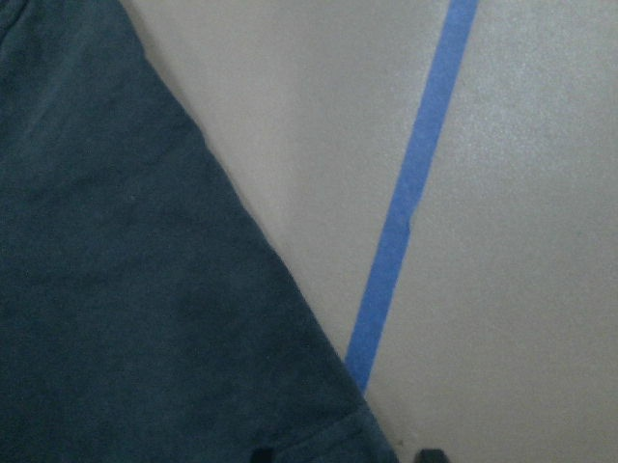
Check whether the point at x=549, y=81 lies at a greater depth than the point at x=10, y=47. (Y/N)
N

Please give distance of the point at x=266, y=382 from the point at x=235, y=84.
4.5 in

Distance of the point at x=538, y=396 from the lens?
5.8 in

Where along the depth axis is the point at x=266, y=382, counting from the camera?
6.2 in

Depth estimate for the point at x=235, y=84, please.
7.0 in

